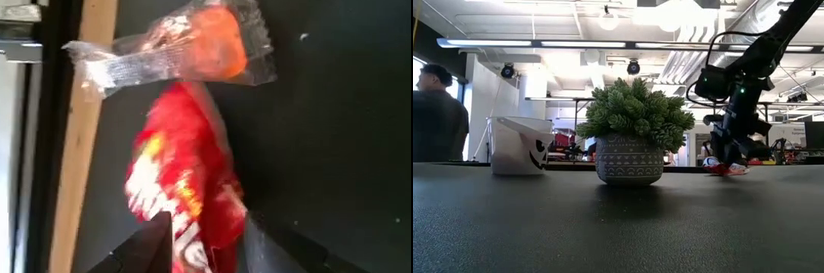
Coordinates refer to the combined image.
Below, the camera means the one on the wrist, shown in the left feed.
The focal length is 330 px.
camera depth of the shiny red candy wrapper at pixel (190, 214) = 110 millimetres.
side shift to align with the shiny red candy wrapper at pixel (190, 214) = Left by 7 millimetres.
